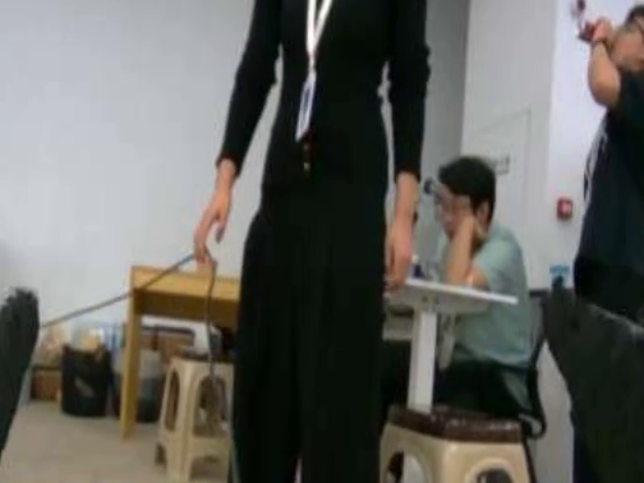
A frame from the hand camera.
Along the viewing direction, how far away is the surface at x=137, y=308? Round it. 11 ft
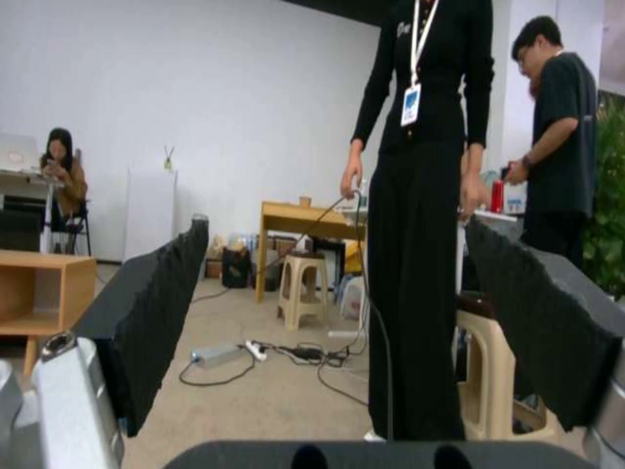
Along the viewing direction, how far away is the surface at x=332, y=85? Round it. 16 ft
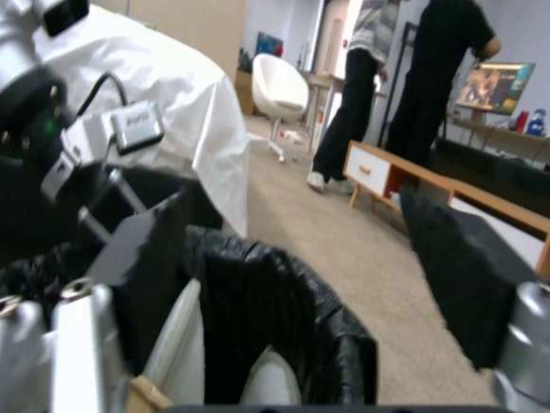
Along the viewing direction, how far away is the surface at x=330, y=151? Round it. 8 ft
